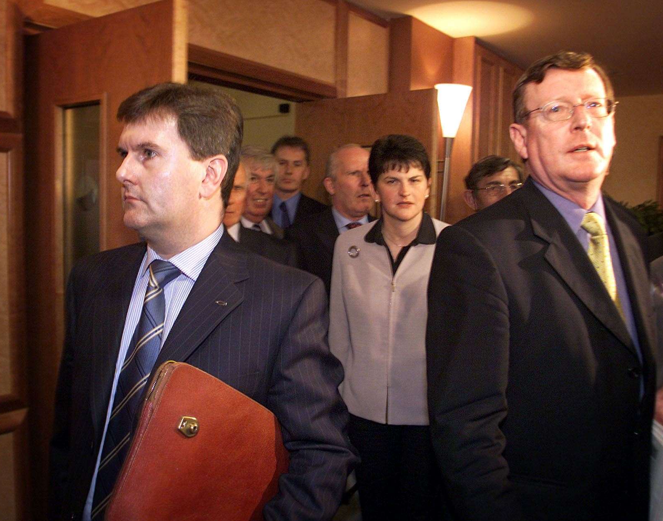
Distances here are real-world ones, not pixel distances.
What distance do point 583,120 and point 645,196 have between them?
808cm

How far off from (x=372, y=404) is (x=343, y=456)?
117 centimetres

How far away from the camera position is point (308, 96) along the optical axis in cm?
441

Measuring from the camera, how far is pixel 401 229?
255 centimetres

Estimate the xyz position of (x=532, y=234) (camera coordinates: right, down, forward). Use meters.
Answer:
(0.42, -0.05, 1.28)

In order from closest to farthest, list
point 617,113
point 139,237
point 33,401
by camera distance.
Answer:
point 139,237 → point 33,401 → point 617,113

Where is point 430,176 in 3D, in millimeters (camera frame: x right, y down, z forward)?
(455, -381, 2773)

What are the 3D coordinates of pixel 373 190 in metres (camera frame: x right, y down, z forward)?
(0.19, -0.32, 2.78)

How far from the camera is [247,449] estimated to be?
109 centimetres

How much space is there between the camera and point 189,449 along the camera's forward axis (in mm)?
985

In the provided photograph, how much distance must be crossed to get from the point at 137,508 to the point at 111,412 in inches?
15.0

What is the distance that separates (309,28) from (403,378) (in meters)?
2.79

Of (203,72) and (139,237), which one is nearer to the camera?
(139,237)

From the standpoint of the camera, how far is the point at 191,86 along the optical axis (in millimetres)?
1384

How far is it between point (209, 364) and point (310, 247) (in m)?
1.91

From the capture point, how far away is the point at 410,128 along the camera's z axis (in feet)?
13.4

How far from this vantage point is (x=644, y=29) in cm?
533

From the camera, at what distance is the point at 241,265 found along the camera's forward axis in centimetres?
135

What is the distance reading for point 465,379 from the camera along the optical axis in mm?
1162

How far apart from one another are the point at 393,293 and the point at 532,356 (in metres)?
1.22

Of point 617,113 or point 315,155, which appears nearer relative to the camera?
point 315,155

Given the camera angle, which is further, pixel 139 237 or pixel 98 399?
pixel 139 237

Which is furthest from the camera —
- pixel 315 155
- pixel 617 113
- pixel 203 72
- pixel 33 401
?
pixel 617 113
